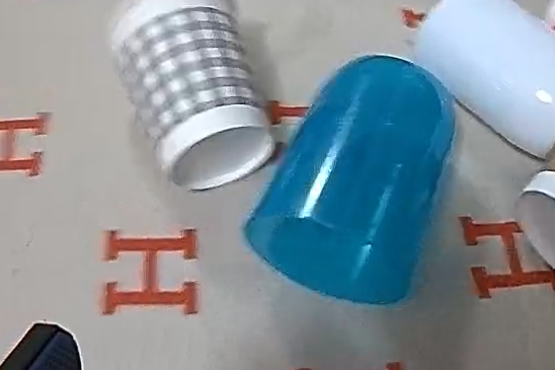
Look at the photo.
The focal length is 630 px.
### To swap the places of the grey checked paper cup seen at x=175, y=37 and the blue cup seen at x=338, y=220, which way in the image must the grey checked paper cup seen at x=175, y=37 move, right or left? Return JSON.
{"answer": "right"}

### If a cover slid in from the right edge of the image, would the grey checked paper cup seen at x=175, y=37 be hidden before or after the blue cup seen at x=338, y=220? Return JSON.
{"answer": "after"}

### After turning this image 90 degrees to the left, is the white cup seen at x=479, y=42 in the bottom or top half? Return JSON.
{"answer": "top"}

